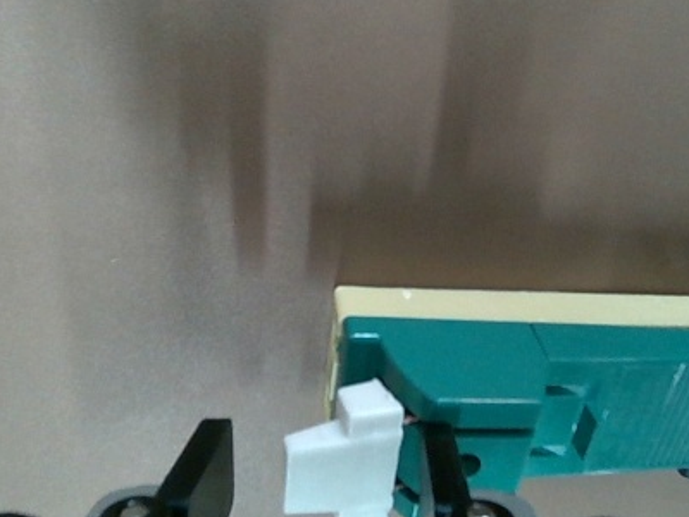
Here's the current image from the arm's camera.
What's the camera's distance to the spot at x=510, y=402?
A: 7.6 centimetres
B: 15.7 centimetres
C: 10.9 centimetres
B
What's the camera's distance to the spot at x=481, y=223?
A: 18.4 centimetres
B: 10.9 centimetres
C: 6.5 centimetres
A
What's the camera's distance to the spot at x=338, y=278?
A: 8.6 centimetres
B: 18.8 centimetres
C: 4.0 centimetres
B
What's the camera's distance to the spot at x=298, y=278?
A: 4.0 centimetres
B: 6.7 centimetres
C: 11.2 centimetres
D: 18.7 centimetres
D
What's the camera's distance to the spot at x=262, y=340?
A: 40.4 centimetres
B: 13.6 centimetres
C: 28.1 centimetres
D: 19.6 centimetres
D
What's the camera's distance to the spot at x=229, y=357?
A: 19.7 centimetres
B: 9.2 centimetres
A
